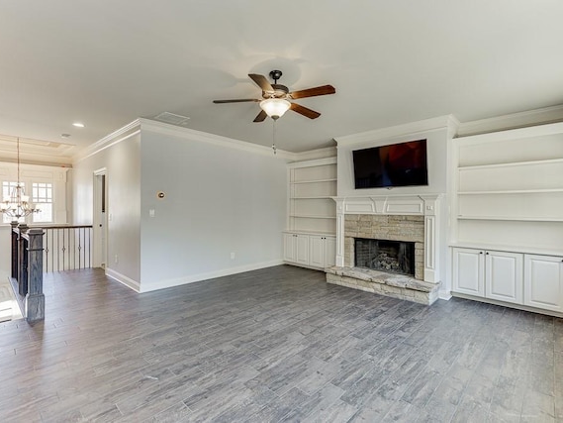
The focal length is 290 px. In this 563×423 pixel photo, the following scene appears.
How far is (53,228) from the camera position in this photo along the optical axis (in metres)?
6.46

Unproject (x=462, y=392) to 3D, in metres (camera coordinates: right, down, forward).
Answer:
(1.37, 1.38, 2.26)

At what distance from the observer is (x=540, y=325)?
3.59 m

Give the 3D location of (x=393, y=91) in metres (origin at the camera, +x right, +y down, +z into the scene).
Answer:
(1.33, -1.43, 3.51)

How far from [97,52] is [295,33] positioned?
177 cm

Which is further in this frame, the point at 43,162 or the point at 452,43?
the point at 43,162

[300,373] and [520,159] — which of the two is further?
[520,159]

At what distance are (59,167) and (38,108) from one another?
15.9ft

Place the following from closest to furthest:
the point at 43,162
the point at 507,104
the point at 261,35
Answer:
the point at 261,35 → the point at 507,104 → the point at 43,162

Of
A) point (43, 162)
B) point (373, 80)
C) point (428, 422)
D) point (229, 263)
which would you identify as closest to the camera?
point (428, 422)

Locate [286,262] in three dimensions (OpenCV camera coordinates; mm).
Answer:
(111, 1210, 6940)

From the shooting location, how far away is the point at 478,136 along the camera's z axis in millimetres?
4439

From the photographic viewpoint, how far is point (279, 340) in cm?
303

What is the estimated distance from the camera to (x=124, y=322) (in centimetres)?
340

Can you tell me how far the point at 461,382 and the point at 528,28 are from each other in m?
2.86

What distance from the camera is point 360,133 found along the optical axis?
5.25m

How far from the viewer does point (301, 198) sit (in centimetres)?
693

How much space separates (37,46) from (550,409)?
16.1 ft

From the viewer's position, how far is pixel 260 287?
4939mm

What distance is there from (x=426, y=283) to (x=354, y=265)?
1.37m

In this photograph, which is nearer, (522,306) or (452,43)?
(452,43)

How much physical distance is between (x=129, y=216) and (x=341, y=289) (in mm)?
3867

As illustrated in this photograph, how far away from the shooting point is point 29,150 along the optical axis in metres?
7.06
